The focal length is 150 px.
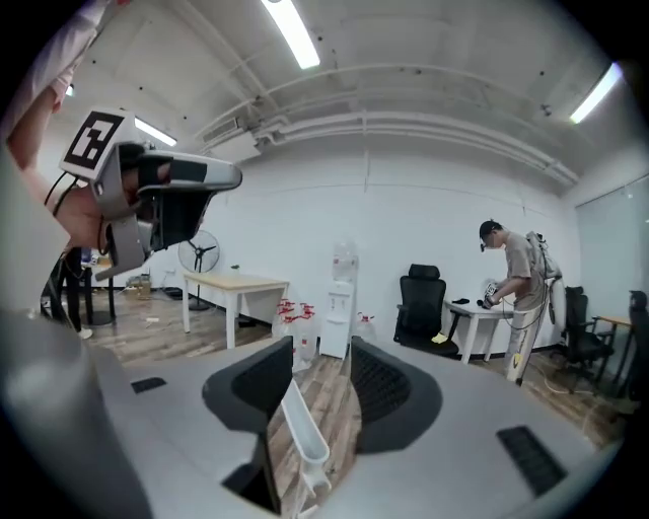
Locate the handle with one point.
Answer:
(302, 425)

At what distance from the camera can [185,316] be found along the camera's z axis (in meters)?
1.45

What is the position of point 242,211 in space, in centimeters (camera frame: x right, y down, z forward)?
(-140.9, -92.2, 243.3)

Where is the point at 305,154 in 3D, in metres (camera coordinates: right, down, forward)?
(-0.284, -1.744, 2.140)

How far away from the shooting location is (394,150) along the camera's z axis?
174.4 centimetres

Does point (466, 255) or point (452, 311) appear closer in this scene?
point (452, 311)

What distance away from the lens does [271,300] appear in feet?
7.05

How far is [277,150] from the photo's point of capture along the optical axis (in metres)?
2.32

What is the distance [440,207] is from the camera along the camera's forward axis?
1559 millimetres

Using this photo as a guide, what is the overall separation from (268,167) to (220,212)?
50.48 inches

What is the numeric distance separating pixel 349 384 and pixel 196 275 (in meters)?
1.97

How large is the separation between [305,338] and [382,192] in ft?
6.30

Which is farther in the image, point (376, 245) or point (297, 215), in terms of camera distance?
point (297, 215)

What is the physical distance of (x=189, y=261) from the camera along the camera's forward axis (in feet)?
7.22

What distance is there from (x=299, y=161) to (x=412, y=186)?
1703 millimetres

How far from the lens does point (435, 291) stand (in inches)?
56.06

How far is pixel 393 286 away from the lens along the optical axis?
168.4 centimetres
